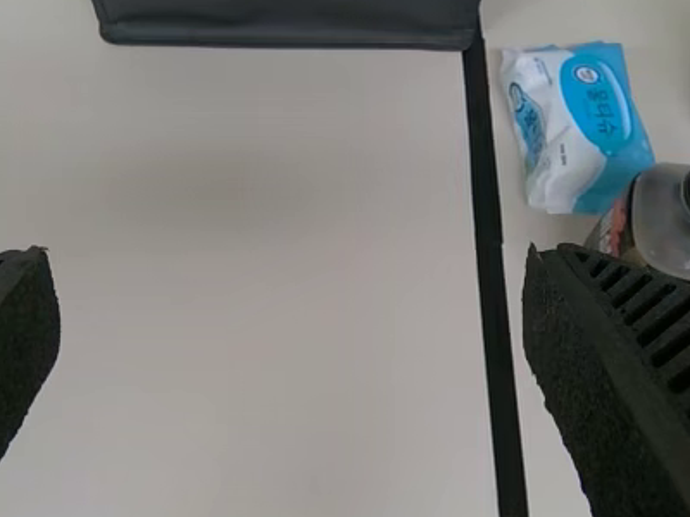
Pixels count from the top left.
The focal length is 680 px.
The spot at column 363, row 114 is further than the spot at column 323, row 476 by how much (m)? 0.094 meters
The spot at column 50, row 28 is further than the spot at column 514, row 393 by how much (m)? 0.099 meters
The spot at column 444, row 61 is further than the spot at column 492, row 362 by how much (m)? 0.087 meters
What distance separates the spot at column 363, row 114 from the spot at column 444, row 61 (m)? 0.082 meters
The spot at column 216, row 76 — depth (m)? 0.517 meters
